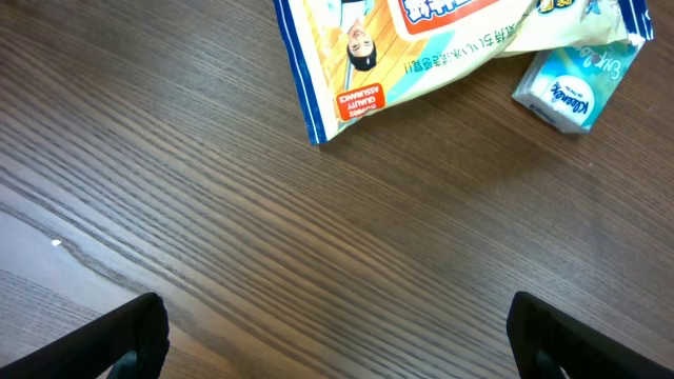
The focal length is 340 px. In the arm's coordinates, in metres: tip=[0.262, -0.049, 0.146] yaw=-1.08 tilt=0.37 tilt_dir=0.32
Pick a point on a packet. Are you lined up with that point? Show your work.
Packet: pixel (377, 51)
Where the gripper would land: (322, 216)
Gap right in the image ≈ 0.030 m
Gap up in the image ≈ 0.105 m
Image right, in the arm's axes = (cos(yaw), sin(yaw)) = (cos(-1.08), sin(-1.08)) = (0.471, -0.882)
Image up, in the arm's axes = (-sin(yaw), cos(yaw)) = (0.882, 0.471)
Move = gap right × image right + gap up × image up = 0.030 × (0.471, -0.882) + 0.105 × (0.882, 0.471) = (0.107, 0.023) m
Goal = tip + move = (0.262, -0.049) + (0.107, 0.023) = (0.369, -0.026) m
Distance to move = √(0.107² + 0.023²) = 0.109 m
Lined up (within 0.02 m)? 0.109 ≥ 0.02, so no
